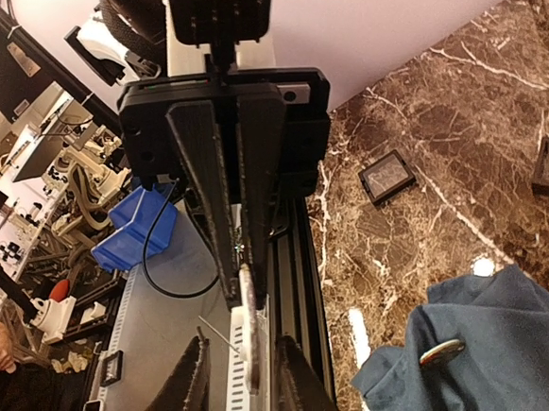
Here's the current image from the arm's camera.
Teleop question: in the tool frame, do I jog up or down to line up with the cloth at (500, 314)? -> down
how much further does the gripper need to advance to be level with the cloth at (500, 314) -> 0.054 m
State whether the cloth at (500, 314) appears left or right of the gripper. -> right
